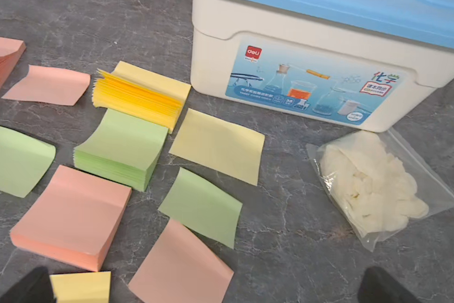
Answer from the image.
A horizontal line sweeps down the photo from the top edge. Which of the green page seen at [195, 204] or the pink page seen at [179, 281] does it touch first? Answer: The green page
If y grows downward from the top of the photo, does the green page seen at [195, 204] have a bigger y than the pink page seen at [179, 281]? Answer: No
